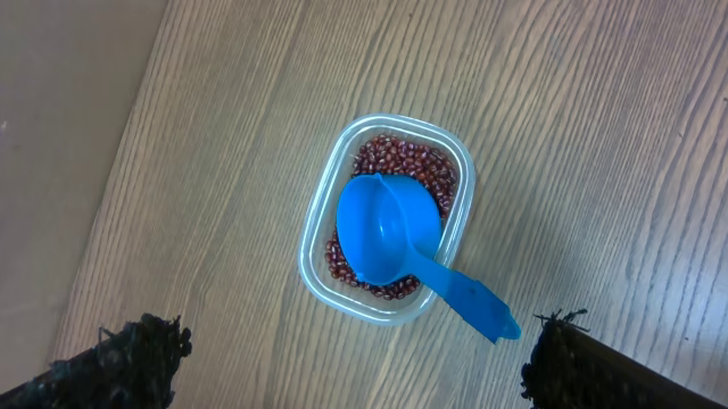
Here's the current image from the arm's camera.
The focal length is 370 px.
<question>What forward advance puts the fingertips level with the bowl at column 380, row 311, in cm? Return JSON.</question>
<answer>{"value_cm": 15.5}</answer>
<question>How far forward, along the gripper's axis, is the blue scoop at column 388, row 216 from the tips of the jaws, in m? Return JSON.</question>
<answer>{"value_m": 0.203}</answer>
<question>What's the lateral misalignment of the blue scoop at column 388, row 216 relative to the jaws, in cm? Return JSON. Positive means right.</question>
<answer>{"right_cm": 2.2}</answer>
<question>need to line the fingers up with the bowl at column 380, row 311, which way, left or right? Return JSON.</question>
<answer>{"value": "right"}</answer>
